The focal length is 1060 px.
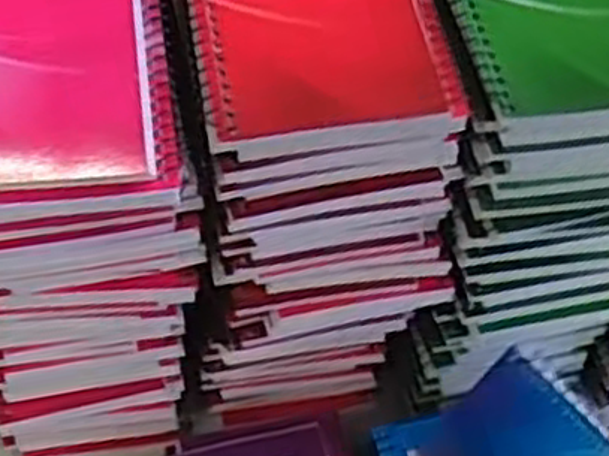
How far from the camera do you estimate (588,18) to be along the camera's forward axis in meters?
0.391

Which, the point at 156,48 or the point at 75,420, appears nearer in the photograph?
the point at 156,48

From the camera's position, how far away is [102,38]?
14.96 inches

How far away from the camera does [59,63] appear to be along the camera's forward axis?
37.3 centimetres

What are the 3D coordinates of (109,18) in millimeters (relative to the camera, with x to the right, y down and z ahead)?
(-69, -74, 385)

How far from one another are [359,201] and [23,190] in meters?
0.126

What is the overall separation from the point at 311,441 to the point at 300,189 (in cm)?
17.3

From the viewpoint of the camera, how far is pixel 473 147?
0.395 m

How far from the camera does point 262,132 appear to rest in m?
0.361

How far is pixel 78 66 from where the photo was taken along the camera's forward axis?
0.373 meters

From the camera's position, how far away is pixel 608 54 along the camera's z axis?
382mm

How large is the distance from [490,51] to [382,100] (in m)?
0.048

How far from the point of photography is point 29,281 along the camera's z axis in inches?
17.22

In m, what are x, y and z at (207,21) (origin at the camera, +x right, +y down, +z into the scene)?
(-0.035, -0.074, 0.387)

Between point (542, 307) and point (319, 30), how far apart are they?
19.0 cm

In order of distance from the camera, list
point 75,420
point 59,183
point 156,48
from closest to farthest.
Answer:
point 59,183, point 156,48, point 75,420

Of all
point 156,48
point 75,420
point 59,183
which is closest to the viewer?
point 59,183

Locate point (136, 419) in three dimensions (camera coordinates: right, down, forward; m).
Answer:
(-0.086, 0.099, 0.546)

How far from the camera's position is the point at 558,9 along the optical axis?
394mm

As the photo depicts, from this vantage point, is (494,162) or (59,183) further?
(494,162)

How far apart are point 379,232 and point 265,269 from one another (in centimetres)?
5.0

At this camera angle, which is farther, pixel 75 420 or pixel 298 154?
pixel 75 420

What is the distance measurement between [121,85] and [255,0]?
0.061 m
